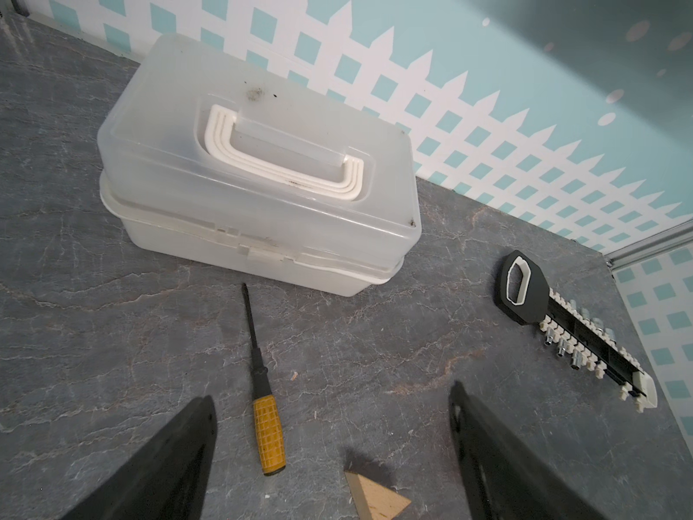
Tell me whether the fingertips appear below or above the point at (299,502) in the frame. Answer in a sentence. In the frame, the fingertips are above the point at (299,502).
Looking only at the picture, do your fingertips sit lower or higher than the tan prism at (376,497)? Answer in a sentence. The fingertips are higher in the picture.
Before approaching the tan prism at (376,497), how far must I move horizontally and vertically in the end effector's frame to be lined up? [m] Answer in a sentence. To line the gripper up with the tan prism at (376,497) in its own frame, it should move 0.040 m right and 0.198 m down.
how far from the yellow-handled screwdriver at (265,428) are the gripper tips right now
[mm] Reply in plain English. Straight-line range from the fingertips to the yellow-handled screwdriver at (265,428): 182 mm.
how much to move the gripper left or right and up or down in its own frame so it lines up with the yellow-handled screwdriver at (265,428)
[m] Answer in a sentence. The in-plane displacement from the gripper axis to the yellow-handled screwdriver at (265,428) amounts to 0.054 m left and 0.146 m down.
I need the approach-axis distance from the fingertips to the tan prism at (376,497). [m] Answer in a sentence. In the pointing direction, the distance still to close between the jaws and the tan prism at (376,497) is 0.070 m.
